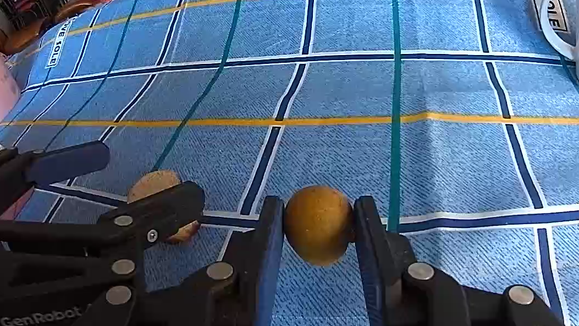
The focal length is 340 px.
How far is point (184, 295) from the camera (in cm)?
6.8
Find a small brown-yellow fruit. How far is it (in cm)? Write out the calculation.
Location: (319, 212)
Opposite edges: (318, 185), (318, 265)
Span in the image = 265 - 185 = 80 px
True span ≈ 2.8 cm
Depth = focal length × true span / span in the image = 340 × 2.8 / 80 = 11.9 cm
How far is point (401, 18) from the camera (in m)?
0.281
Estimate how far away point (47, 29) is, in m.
2.583
